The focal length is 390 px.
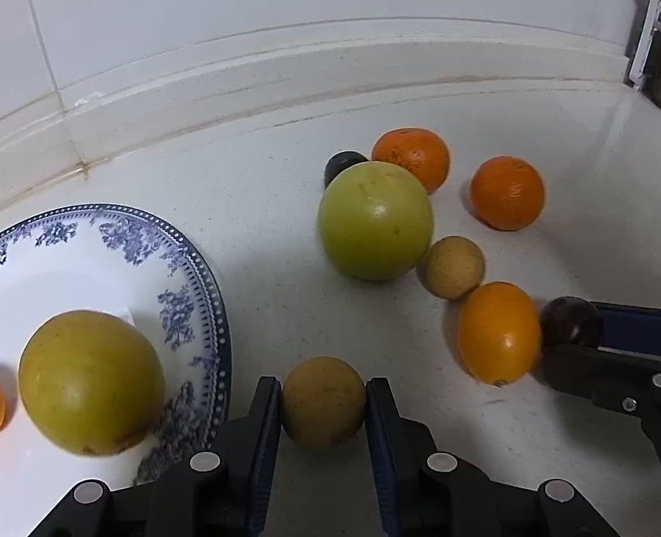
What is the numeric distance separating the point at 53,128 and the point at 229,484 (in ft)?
0.87

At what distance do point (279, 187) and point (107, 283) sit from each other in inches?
4.18

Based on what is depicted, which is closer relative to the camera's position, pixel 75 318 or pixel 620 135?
pixel 75 318

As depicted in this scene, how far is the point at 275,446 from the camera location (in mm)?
98

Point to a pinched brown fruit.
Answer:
(323, 402)

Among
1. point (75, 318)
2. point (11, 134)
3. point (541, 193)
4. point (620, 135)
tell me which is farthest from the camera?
point (620, 135)

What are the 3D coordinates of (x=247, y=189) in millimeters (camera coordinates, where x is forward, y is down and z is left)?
(216, -45, 47)

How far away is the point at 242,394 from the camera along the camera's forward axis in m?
0.13

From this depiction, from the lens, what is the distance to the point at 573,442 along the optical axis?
118 millimetres

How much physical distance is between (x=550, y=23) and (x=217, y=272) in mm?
457

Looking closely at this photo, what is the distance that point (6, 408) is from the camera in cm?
11.8

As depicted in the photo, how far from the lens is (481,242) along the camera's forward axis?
18.8 centimetres

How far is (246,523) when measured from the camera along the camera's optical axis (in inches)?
2.45

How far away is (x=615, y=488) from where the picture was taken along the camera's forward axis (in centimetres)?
10.2

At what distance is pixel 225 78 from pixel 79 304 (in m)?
0.19

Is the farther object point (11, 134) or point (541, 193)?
point (11, 134)

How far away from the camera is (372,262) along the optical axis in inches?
5.99

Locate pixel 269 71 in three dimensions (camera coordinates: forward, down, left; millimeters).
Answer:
(264, -147, 45)
